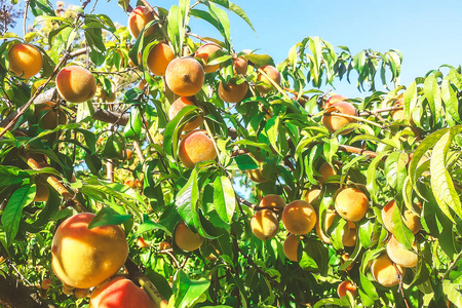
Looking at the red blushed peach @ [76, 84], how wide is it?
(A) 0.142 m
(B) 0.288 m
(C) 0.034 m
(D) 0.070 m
D

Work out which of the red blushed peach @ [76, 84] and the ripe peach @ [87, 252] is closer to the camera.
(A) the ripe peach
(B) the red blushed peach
A

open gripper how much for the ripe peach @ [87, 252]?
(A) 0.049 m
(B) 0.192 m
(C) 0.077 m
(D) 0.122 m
C

